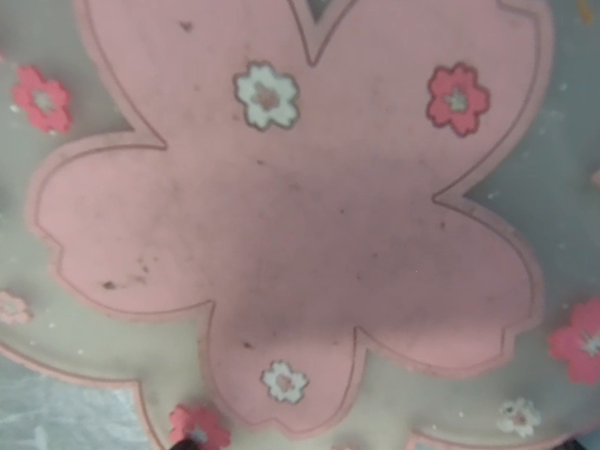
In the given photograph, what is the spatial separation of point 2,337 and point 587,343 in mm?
130

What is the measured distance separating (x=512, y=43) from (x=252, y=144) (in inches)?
1.87

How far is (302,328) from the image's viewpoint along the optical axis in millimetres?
86

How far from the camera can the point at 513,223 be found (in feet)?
0.225

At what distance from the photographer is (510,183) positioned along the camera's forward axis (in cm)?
6.6

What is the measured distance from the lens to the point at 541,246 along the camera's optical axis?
69 millimetres

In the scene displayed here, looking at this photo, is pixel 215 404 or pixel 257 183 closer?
pixel 257 183

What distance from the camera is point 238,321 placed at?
0.089 meters

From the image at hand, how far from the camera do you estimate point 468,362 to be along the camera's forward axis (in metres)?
0.080

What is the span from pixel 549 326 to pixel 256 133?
0.069 meters

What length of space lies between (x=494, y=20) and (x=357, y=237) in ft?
0.139

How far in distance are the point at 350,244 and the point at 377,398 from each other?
1.44 inches

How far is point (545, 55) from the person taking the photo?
59 mm

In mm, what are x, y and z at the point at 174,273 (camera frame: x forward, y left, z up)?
(88, 25, -10)

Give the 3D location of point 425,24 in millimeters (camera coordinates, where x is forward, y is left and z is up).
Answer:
(62, -21, 31)

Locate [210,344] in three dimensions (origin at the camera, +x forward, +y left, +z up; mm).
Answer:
(92, 19, -25)

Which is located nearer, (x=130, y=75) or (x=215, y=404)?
(x=130, y=75)

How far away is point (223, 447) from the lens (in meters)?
0.103

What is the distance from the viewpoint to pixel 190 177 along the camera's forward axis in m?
0.080

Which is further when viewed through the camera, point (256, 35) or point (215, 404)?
point (215, 404)

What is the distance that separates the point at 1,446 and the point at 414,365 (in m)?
0.109
